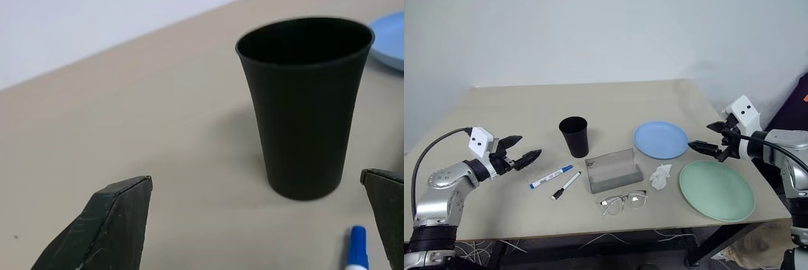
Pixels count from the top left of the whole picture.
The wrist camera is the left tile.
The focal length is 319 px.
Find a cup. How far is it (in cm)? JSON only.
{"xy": [305, 106], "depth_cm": 17.5}
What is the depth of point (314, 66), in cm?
15.8
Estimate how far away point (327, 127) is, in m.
0.19
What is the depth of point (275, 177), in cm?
22.4
